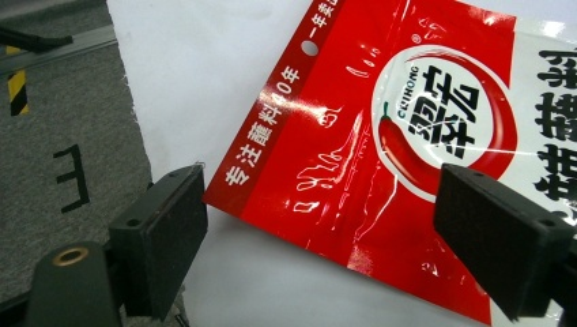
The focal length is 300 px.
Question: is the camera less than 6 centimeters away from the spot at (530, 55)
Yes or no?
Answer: no

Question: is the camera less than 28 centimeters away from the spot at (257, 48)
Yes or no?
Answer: yes

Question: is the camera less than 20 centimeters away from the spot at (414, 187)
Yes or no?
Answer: yes

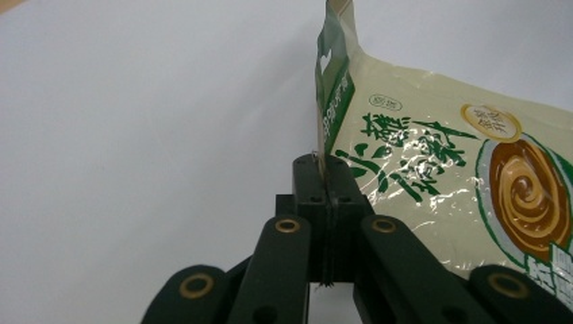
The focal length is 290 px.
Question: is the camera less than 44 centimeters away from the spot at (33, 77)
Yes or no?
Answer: yes

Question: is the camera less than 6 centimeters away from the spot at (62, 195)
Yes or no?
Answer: no

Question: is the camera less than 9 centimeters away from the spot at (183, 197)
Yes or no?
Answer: no

